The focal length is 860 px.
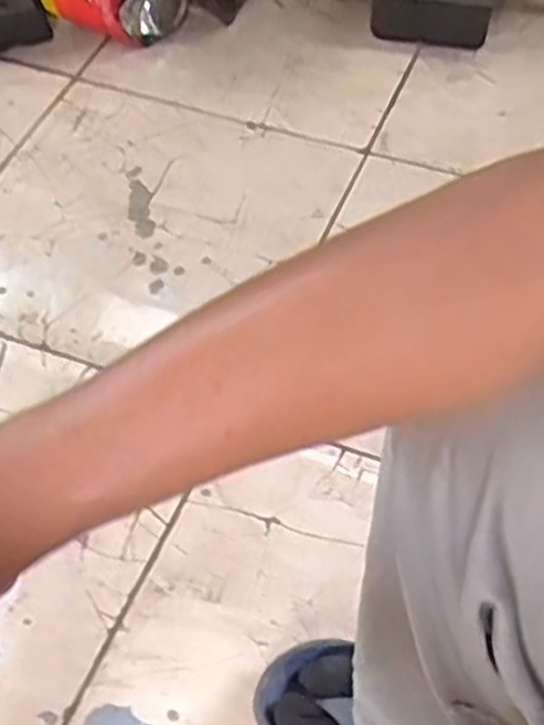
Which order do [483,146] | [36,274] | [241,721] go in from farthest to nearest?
1. [483,146]
2. [36,274]
3. [241,721]

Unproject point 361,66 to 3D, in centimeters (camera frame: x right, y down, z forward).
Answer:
(10.9, -36.0, 108.3)

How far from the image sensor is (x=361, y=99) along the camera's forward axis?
1063 millimetres

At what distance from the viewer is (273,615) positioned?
2.350 ft

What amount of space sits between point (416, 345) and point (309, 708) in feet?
1.481

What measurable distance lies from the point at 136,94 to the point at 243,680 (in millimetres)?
727

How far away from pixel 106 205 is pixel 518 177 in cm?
78.3

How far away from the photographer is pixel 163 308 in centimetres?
90.8

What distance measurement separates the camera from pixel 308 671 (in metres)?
0.660

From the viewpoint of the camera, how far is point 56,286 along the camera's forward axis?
929 millimetres

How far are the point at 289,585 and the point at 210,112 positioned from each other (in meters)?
0.605

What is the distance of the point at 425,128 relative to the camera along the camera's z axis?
1040mm

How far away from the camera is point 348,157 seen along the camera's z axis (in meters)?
1.019

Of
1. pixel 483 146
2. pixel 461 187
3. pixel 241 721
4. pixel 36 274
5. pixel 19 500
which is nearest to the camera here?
pixel 461 187

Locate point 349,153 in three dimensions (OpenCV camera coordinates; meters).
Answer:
(0.090, -0.241, 1.022)

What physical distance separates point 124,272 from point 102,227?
6.4 centimetres

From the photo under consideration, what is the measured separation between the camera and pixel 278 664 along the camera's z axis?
26.04 inches

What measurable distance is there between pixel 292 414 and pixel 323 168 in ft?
2.540

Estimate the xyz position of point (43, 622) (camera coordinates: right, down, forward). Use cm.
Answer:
(-19.4, 22.1, 71.5)

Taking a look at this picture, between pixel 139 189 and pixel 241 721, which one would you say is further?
pixel 139 189

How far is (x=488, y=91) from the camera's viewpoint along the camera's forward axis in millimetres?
1062

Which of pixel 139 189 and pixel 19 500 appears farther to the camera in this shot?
pixel 139 189
